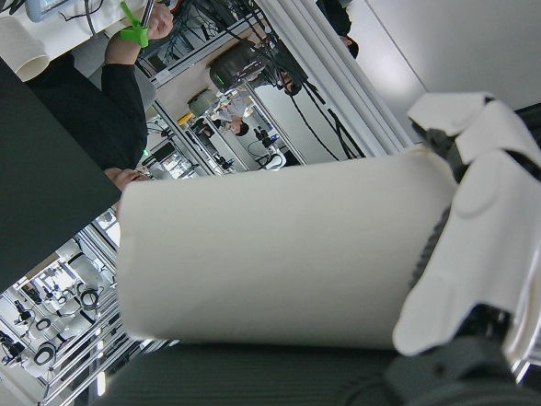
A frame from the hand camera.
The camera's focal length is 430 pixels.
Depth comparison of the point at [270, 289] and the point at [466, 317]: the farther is the point at [270, 289].
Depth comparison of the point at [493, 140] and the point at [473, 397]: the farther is the point at [493, 140].
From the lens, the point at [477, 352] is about 3 inches away.
